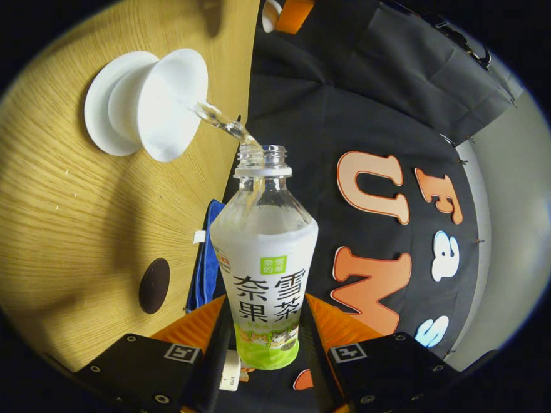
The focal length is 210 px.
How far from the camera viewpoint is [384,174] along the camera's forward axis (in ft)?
2.158

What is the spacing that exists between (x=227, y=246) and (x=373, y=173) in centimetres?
69.7

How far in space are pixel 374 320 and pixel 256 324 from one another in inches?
23.86

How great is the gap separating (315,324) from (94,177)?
0.177 m

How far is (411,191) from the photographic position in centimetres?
66.0

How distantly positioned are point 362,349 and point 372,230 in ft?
1.931

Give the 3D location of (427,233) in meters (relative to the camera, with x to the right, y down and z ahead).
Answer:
(0.592, 0.113, 0.610)

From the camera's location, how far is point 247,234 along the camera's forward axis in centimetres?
7.9

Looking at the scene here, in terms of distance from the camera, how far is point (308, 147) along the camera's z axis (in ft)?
2.127

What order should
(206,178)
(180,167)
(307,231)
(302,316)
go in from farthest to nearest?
(206,178) > (180,167) > (302,316) > (307,231)

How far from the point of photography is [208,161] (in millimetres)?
380

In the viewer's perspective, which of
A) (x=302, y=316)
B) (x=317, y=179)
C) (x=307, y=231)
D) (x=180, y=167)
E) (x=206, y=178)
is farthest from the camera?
(x=317, y=179)

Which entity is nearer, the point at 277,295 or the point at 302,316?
the point at 277,295

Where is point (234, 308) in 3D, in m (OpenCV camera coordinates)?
(-0.023, 0.066, 0.100)

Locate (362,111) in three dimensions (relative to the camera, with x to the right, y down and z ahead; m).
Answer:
(0.369, -0.450, 0.705)

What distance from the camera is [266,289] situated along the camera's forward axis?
0.277ft

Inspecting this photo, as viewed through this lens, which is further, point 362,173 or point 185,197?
point 362,173

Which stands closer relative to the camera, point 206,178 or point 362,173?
point 206,178

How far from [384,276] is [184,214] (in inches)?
23.32

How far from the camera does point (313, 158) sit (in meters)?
0.640

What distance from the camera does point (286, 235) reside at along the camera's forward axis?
0.262 ft

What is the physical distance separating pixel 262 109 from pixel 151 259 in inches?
26.99

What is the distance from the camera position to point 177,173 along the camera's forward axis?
9.88 inches
